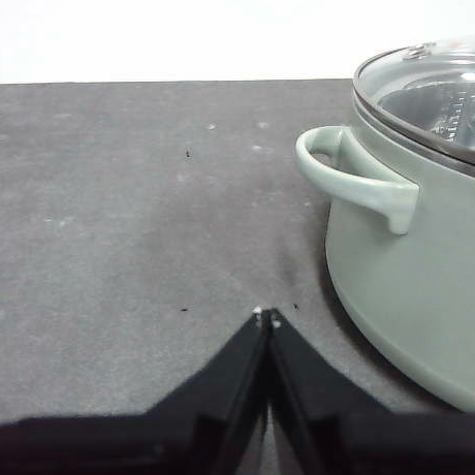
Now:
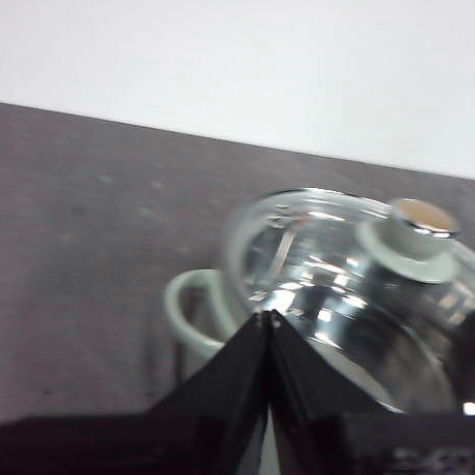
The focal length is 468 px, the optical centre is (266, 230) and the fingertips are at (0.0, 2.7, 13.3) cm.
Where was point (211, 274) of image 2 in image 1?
[345, 130]
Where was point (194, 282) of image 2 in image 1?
[322, 142]
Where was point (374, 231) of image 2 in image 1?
out of view
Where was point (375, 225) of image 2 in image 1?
out of view
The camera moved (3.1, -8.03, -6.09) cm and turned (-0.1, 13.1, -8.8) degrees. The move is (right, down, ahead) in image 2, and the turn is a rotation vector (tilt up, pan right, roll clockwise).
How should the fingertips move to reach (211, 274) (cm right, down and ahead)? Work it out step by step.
Same point in image 1: (345, 130)
Lens distortion: small
With the camera's turn undone = (345, 130) rotated by (0.1, -13.1, 8.8) degrees = (252, 136)
Parallax in y = 136 - 274 = -138 px
Pixels from centre = 136 - 230 = -94 px
Depth = (focal length · move down - pixels from centre · move ahead) / parallax = (468 · (-8.03) - (-94) · (-6.09)) / (-138) = (-3758.04 - 572.46) / (-138) = -4330.5 / (-138) = 31.4 cm
Right of the camera = (x - centre x) · depth / focal length = (211 - 266) · 31.4 / 468 = -3.7 cm
Down from the camera = (y - centre y) · depth / focal length = (274 - 230) · 31.4 / 468 = 3.0 cm
Offset = (right, down, depth) - fingertips = (-3.7, 3.0, 31.4) - (0.0, 2.7, 13.3) = (-3.7, 0.3, 18.1) cm
Would the fingertips close on that exact spot? no
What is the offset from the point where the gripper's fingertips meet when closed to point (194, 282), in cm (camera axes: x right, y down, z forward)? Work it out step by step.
Same point in image 1: (322, 142)
Lens distortion: small
With the camera's turn undone = (322, 142) rotated by (0.1, -13.1, 8.8) degrees = (228, 143)
Parallax in y = 143 - 282 = -139 px
Pixels from centre = 143 - 230 = -87 px
Depth = (focal length · move down - pixels from centre · move ahead) / parallax = (468 · (-8.03) - (-87) · (-6.09)) / (-139) = (-3758.04 - 529.83) / (-139) = -4287.87 / (-139) = 30.8 cm
Right of the camera = (x - centre x) · depth / focal length = (194 - 266) · 30.8 / 468 = -4.7 cm
Down from the camera = (y - centre y) · depth / focal length = (282 - 230) · 30.8 / 468 = 3.4 cm
Offset = (right, down, depth) - fingertips = (-4.7, 3.4, 30.8) - (0.0, 2.7, 13.3) = (-4.7, 0.7, 17.5) cm
Would the fingertips close on that exact spot? no
